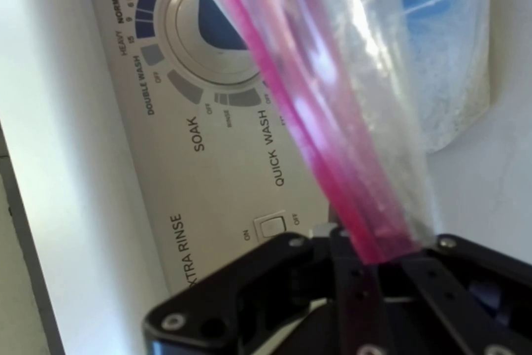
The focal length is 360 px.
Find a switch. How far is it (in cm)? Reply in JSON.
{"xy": [273, 226], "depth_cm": 21.9}
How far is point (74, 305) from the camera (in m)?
0.190
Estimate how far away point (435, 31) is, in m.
0.207
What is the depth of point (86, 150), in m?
0.173
